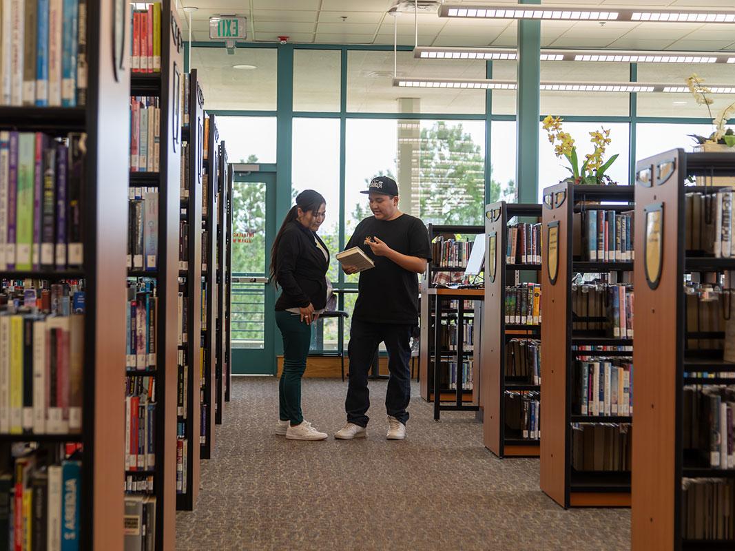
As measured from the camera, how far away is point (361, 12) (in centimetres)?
816

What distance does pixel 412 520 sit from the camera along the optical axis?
351 cm

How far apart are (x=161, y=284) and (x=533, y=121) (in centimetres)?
609

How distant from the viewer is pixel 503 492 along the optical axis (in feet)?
13.2

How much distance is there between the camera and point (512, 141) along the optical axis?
31.3ft

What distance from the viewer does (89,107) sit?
171cm

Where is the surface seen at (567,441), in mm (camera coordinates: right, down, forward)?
(974, 805, 3764)

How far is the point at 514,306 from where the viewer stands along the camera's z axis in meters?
5.15

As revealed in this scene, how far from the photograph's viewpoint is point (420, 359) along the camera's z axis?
750 centimetres

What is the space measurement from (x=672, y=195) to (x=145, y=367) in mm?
1973

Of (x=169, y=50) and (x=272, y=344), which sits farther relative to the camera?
(x=272, y=344)

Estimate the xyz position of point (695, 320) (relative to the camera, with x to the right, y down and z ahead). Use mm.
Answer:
(1182, 163, 2798)

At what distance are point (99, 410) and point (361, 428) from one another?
369cm

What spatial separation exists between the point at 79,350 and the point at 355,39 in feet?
26.3

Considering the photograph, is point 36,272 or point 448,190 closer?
point 36,272

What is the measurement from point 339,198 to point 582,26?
133 inches

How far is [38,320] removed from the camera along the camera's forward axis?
171cm

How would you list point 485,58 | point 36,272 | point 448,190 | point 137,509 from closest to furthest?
1. point 36,272
2. point 137,509
3. point 485,58
4. point 448,190

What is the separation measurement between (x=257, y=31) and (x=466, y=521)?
22.4 ft

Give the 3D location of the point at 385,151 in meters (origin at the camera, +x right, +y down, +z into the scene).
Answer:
(0.22, -1.52, 9.45)

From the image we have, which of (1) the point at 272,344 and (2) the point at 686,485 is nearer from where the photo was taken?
(2) the point at 686,485

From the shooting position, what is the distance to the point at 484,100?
9479 millimetres

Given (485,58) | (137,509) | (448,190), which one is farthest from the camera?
(448,190)
